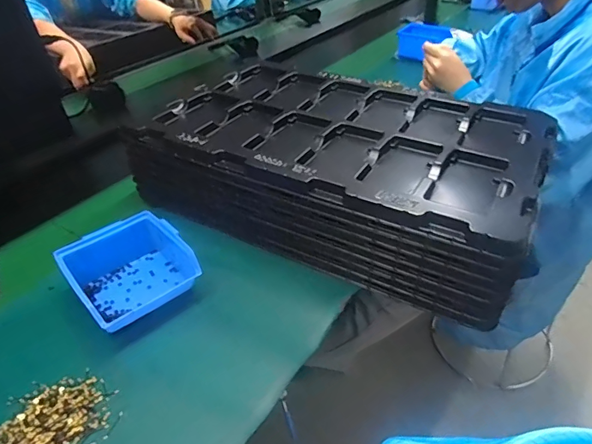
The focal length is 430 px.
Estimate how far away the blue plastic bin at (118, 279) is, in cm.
52.4
